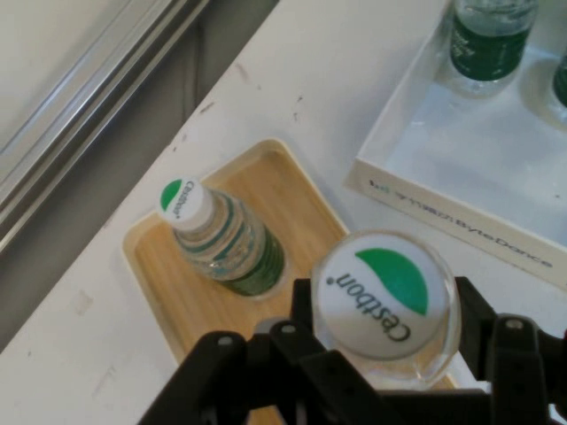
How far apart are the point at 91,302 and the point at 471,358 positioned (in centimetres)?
44.3

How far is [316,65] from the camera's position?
554mm

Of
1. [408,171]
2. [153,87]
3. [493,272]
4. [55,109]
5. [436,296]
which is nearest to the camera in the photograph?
[436,296]

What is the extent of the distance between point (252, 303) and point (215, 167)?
0.15 metres

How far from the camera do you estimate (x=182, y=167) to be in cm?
55.4

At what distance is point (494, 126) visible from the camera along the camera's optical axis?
1.592 ft

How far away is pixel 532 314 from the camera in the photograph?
1.403 ft

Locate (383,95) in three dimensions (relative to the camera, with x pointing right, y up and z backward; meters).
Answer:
(0.097, 0.114, -0.525)

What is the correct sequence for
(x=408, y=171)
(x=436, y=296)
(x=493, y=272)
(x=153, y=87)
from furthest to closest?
(x=153, y=87), (x=408, y=171), (x=493, y=272), (x=436, y=296)

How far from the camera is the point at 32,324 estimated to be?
535mm

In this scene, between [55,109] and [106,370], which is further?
[55,109]

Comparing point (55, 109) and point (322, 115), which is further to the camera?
point (55, 109)

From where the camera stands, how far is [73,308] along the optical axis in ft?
1.74

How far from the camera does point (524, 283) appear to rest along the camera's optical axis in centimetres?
43.6

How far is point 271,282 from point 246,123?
7.51 inches

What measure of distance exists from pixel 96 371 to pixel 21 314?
0.34 m

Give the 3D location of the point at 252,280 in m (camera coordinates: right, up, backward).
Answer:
(-0.024, -0.052, -0.407)

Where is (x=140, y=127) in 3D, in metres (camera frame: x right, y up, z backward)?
(-0.217, 0.127, -0.814)

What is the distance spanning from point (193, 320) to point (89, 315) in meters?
0.11

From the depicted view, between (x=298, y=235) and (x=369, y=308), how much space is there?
33.1 centimetres

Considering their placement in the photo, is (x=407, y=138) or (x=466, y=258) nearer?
(x=466, y=258)

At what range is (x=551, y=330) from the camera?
0.42 meters

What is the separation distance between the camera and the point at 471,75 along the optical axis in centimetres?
46.3
